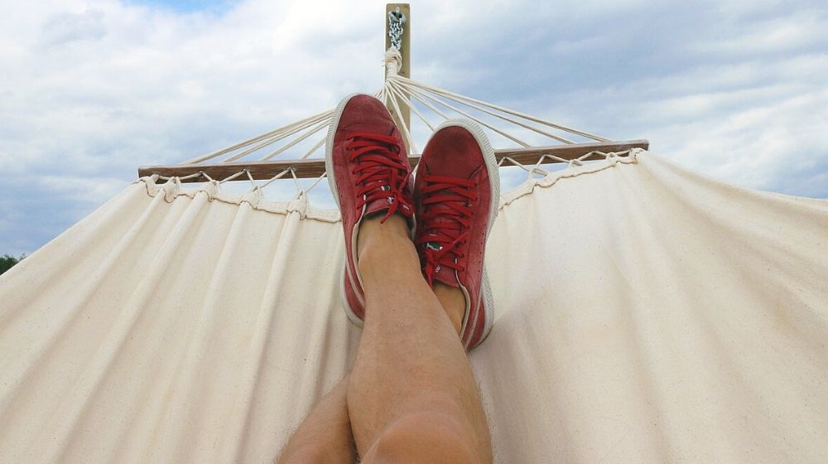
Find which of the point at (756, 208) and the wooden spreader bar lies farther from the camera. The wooden spreader bar
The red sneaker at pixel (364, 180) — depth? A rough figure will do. 777 mm
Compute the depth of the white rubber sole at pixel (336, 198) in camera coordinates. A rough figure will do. 824 mm
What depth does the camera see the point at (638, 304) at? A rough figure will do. 673 mm
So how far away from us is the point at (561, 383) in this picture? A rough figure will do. 619 mm
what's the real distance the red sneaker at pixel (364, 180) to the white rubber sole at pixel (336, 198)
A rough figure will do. 62 mm
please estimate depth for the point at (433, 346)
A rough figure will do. 562 mm
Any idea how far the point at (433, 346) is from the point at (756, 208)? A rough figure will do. 437 mm
